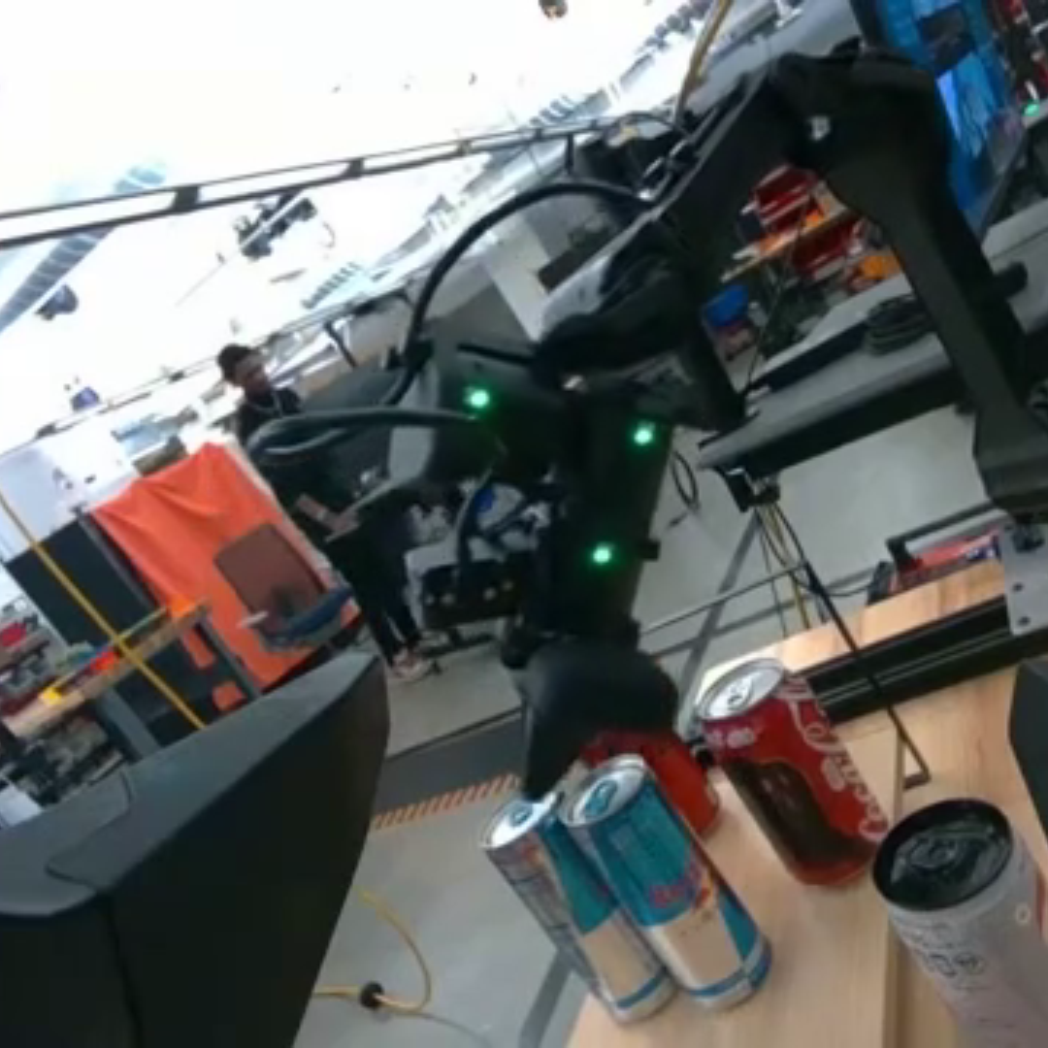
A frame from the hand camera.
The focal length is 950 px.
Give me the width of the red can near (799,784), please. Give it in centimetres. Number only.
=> 6.0
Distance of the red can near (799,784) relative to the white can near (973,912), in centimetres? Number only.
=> 18.3
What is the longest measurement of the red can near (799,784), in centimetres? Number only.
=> 13.0
